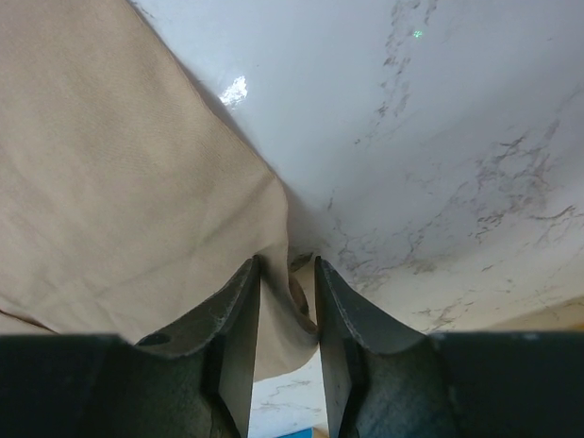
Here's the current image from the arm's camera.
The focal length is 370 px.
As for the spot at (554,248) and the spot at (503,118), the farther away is the spot at (554,248).
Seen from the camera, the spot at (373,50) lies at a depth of 4.1 inches.
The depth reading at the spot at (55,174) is 5.3 inches.
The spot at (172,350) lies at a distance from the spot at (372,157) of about 3.4 inches.
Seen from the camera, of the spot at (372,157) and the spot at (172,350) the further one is the spot at (372,157).
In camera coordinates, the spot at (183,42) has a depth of 4.1 inches.
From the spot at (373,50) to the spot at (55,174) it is 4.6 inches.
